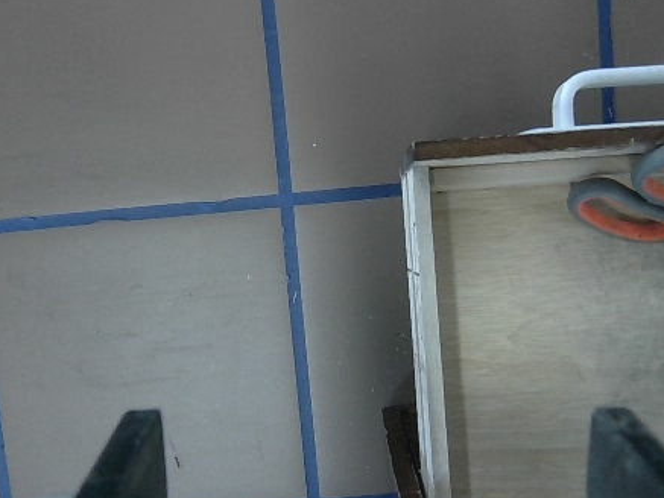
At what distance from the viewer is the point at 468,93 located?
1.688ft

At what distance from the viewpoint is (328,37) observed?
1.676 feet

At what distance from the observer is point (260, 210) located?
523 millimetres

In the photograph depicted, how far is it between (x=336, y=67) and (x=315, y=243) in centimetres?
12.9

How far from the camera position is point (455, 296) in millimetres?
409

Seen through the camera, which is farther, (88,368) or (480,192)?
(88,368)

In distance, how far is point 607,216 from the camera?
389mm

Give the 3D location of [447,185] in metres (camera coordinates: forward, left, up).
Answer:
(0.403, -0.065, 0.036)

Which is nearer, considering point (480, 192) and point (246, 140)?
point (480, 192)

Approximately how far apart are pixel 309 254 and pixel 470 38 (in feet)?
0.639

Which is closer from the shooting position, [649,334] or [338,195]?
[649,334]

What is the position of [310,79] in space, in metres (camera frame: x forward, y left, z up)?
(0.514, 0.015, 0.123)

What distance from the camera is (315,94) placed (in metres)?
0.515

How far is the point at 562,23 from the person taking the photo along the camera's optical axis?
20.03 inches

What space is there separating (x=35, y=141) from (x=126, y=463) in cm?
45.3

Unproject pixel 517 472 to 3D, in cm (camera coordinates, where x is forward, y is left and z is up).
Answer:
(40.8, -10.6, -12.8)

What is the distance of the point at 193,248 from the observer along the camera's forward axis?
0.527 metres

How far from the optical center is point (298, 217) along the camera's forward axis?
52.4 cm

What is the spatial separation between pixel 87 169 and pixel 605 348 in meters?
0.373

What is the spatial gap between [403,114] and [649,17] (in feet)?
0.617

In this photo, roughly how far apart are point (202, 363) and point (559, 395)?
26.1cm
